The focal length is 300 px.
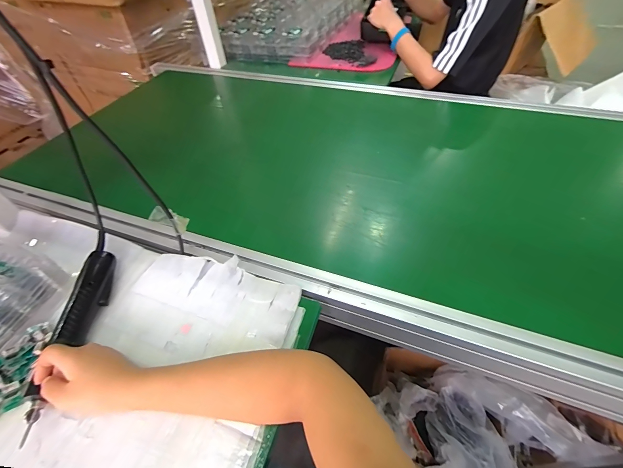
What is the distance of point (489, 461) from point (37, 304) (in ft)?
3.04

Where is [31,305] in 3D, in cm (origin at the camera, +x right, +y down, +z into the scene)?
(-37.0, 9.5, 39.5)

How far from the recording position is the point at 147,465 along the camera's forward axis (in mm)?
298

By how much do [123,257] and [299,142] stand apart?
0.90 metres

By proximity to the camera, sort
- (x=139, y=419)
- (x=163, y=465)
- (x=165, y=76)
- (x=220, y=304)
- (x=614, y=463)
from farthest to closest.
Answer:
(x=165, y=76) → (x=614, y=463) → (x=220, y=304) → (x=139, y=419) → (x=163, y=465)

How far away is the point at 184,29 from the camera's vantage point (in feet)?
5.02

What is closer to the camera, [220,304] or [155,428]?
[155,428]

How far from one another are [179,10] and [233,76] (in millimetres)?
756

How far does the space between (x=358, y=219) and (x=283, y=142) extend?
551 millimetres

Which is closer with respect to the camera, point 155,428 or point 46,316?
point 155,428

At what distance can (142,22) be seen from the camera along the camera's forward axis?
4.360 feet

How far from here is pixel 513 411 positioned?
0.71 meters

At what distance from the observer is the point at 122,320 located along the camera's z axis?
406mm

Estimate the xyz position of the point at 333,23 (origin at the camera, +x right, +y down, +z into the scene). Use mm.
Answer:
(82, -789, 1120)

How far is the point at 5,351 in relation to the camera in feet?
1.20

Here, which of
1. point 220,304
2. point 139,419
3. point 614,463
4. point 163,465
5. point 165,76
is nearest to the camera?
point 163,465

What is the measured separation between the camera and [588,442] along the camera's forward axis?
895 mm

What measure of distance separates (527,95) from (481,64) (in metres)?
0.27

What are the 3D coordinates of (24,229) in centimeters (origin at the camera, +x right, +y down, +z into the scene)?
(-49.3, -0.7, 51.4)

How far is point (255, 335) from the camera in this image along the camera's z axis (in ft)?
1.25

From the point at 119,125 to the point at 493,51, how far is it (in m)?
1.20

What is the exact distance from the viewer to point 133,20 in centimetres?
129.3

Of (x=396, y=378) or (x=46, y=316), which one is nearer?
(x=46, y=316)
